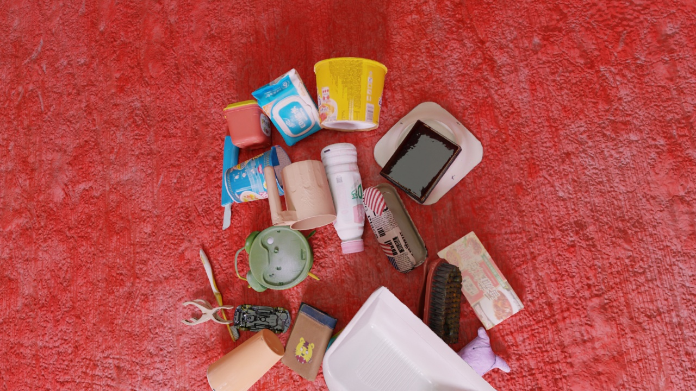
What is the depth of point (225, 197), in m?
0.98
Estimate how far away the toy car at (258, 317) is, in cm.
91.5
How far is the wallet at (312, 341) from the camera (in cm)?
87.8
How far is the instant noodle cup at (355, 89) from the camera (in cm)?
91.6
